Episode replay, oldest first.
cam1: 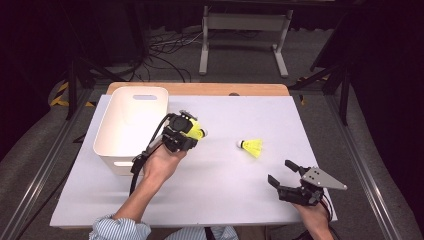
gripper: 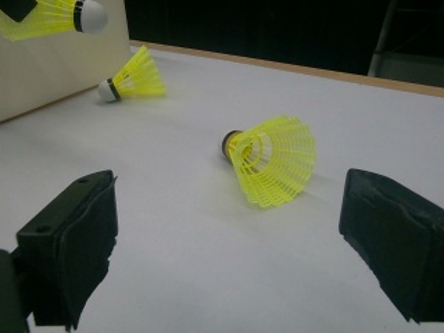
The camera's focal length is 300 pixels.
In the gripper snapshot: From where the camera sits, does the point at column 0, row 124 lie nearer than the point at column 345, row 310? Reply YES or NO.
NO
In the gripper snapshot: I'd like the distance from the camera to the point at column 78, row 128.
About 31.9 cm from the camera.
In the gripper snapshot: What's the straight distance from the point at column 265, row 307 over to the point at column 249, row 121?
My estimate is 21.2 cm.
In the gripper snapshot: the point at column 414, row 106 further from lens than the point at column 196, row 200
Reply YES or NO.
YES
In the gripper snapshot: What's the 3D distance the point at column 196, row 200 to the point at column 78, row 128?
The distance is about 18.0 cm.
